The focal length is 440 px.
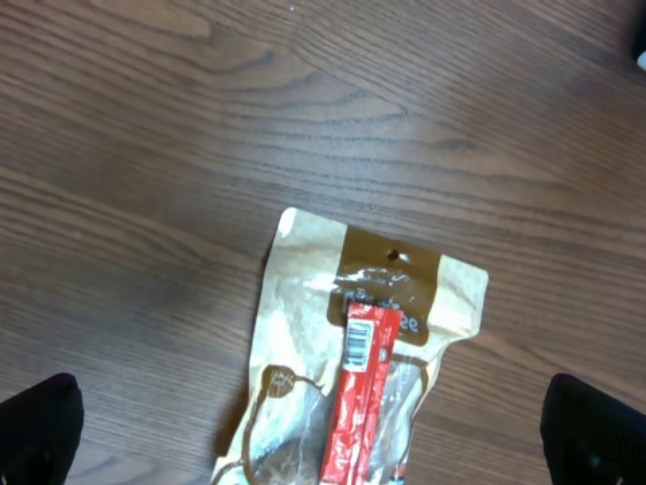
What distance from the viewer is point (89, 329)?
0.268 m

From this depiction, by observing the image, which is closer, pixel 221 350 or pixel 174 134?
pixel 174 134

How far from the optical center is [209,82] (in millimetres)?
258

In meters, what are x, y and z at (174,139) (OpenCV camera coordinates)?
(-0.090, -0.062, 0.259)

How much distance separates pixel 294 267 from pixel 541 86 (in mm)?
208

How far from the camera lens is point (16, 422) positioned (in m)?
0.074

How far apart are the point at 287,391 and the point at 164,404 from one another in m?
0.083

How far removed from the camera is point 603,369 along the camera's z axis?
13.92 inches

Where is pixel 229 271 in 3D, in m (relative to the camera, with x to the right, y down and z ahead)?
(-0.060, 0.019, 0.279)

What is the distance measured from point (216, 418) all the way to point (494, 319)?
0.692 feet

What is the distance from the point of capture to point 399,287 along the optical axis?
284 millimetres

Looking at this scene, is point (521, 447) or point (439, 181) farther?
point (521, 447)

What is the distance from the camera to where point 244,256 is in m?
0.280

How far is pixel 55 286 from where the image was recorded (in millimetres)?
259

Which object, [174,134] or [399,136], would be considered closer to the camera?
[174,134]

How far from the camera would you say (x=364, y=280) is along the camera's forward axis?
0.278m

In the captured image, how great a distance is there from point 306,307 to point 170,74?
6.35 inches
